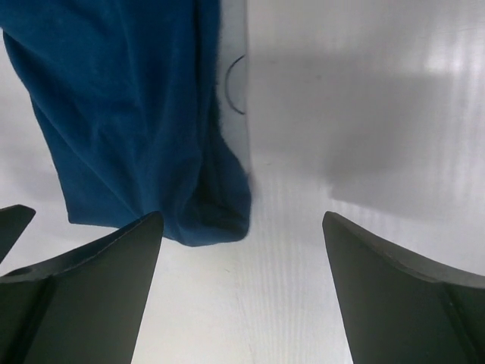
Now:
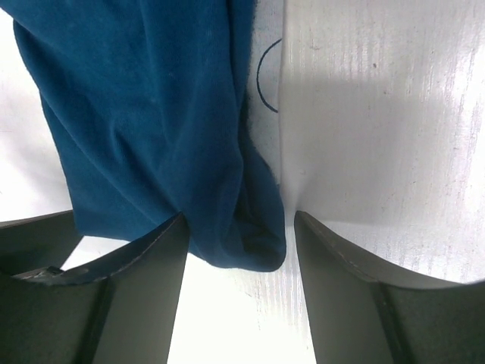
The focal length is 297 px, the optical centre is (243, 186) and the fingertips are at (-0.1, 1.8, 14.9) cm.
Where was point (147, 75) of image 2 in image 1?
[130, 83]
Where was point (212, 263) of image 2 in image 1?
[183, 242]
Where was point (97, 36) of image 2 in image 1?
[85, 50]
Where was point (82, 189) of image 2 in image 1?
[72, 182]
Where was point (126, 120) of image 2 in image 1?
[110, 122]
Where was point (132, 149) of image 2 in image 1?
[114, 146]
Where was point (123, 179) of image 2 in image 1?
[108, 173]
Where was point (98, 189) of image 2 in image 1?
[87, 182]
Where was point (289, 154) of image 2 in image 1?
[256, 148]
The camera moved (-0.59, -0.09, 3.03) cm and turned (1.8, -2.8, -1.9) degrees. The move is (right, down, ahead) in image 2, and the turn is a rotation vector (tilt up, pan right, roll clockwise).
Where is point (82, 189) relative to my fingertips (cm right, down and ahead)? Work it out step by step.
Match in image 1: (72, 182)
Lens distortion: small
Without the rotation = (72, 182) rotated by (-1.8, 2.8, 1.9) degrees = (91, 186)
Parallax in x = 91 - 82 = 9 px, too small to triangulate
Estimated depth ≈ 18.1 cm
Right of the camera = (x - centre x) · depth / focal length = (82 - 243) · 18.1 / 297 = -9.8 cm
Down from the camera = (y - centre y) · depth / focal length = (189 - 186) · 18.1 / 297 = 0.2 cm
Offset = (right, down, depth) - fingertips = (-9.8, 0.2, 18.1) - (-0.1, 1.8, 14.9) = (-9.7, -1.6, 3.2) cm
Between the fingers? no
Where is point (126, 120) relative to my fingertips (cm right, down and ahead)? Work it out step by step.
Match in image 1: (110, 122)
Lens distortion: small
Without the rotation = (110, 122) rotated by (-1.8, 2.8, 1.9) degrees = (130, 129)
Parallax in y = 129 - 120 = 9 px, too small to triangulate
Estimated depth ≈ 14.9 cm
Right of the camera = (x - centre x) · depth / focal length = (126 - 243) · 14.9 / 297 = -5.9 cm
Down from the camera = (y - centre y) · depth / focal length = (120 - 186) · 14.9 / 297 = -3.3 cm
Offset = (right, down, depth) - fingertips = (-5.9, -3.3, 14.9) - (-0.1, 1.8, 14.9) = (-5.8, -5.1, 0.0) cm
Between the fingers? no
